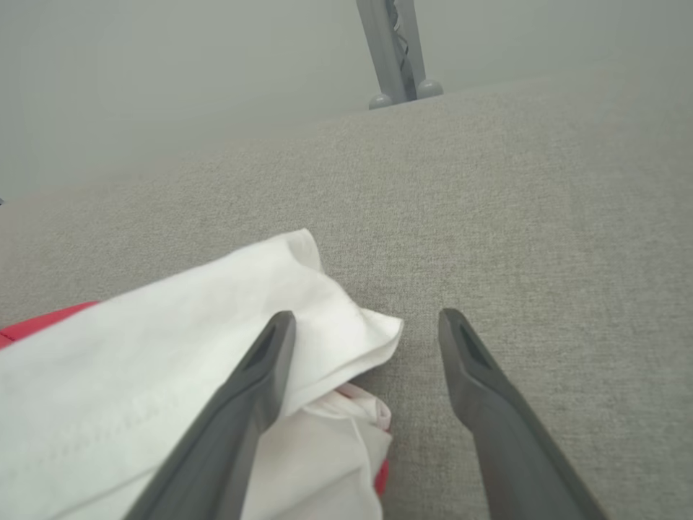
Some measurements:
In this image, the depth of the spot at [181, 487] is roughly 2.1 inches.
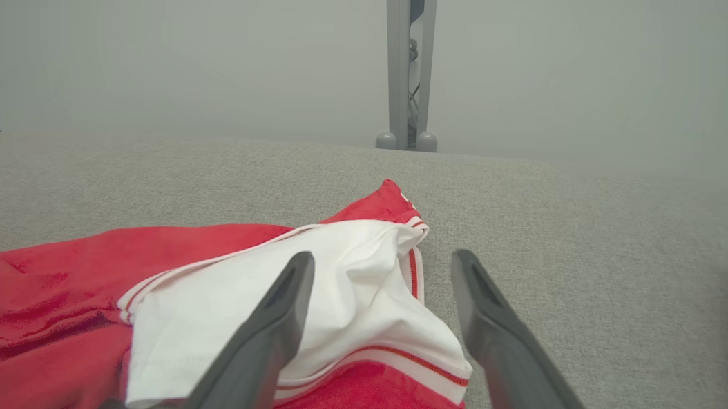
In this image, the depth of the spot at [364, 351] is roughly 5.8 inches.
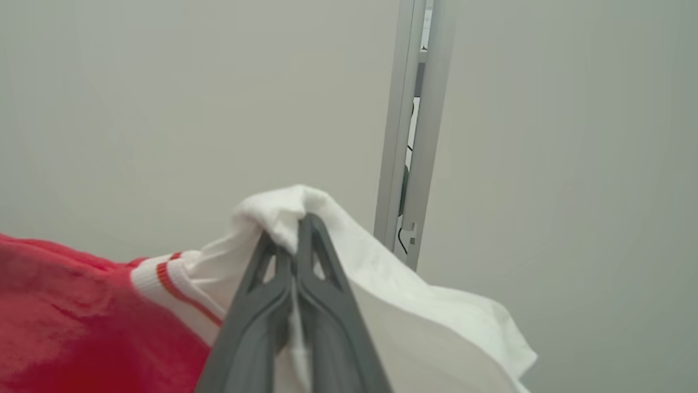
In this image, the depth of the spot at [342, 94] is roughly 24.9 inches.
